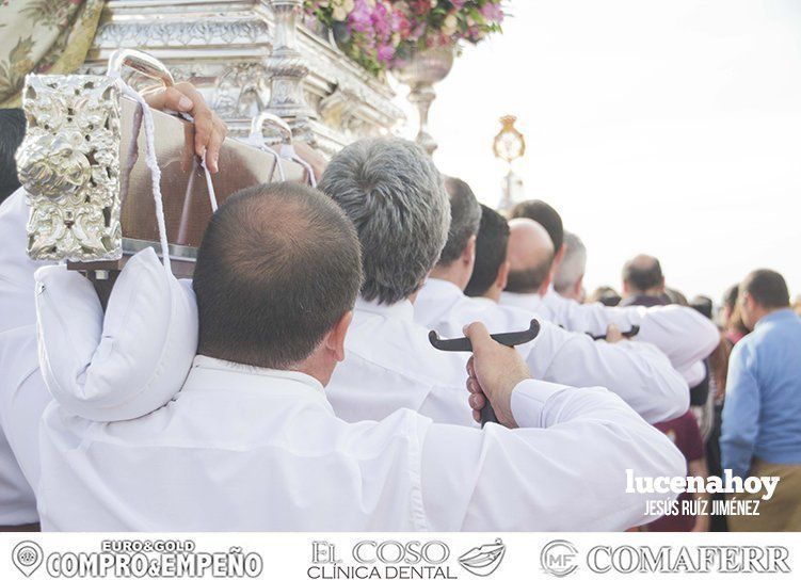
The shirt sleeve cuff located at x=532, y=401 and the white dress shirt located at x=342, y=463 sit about 0.8 feet from each other.
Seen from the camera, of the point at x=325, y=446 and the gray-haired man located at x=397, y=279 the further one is the gray-haired man located at x=397, y=279.
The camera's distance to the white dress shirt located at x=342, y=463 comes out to 5.0 feet.
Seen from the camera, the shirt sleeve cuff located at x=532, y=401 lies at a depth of 5.4 feet.
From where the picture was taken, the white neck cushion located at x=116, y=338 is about 4.8 feet away.
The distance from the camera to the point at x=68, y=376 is 4.8 feet.
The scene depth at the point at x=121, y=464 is 5.0 feet.
